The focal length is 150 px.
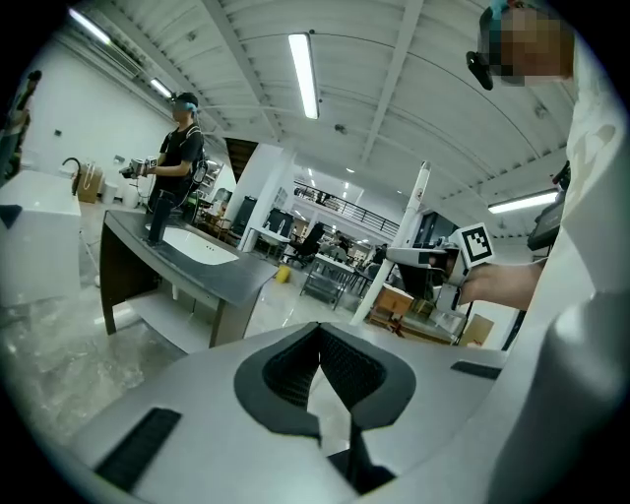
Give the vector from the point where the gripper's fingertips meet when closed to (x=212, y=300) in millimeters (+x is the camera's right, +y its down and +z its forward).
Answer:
(-295, 84, 243)

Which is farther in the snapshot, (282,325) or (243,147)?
(243,147)

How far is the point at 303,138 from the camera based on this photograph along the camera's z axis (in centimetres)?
257.6

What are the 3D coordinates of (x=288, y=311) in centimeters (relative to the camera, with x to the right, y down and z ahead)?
(-34.6, 77.8, 182.7)

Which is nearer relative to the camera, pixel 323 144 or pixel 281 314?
pixel 281 314

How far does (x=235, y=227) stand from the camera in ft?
10.26

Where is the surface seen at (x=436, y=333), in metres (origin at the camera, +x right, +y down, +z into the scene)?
(2.692, 1.834, 2.540)

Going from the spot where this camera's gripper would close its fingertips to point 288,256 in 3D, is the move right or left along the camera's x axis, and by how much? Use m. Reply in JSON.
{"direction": "left", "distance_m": 0.613}

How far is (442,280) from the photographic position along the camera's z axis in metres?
0.21

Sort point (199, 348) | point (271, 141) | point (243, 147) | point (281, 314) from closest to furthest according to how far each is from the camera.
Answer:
point (199, 348)
point (281, 314)
point (271, 141)
point (243, 147)

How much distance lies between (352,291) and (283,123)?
3.77m

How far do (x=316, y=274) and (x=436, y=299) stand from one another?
270.5cm

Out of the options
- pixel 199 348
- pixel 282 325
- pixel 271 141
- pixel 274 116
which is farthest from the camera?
pixel 271 141

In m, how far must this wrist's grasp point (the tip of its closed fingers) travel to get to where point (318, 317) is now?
2.10

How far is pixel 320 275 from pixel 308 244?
87.0 centimetres

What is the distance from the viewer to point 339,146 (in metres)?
2.43

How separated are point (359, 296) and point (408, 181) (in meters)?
2.53

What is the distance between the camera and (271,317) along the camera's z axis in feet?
5.04

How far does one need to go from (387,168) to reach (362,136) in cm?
81.2

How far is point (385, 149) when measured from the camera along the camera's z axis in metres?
2.06

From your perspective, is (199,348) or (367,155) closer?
(199,348)

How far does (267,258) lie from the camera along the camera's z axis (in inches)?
109.94

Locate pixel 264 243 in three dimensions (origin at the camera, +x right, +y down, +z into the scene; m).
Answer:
(-1.044, -0.155, 2.930)

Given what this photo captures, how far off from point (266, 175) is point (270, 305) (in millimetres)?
2855

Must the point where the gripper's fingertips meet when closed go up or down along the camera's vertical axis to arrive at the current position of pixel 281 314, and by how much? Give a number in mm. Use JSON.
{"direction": "down", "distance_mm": 708}

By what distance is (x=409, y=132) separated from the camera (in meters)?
1.51

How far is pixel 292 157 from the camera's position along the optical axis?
288.0 cm
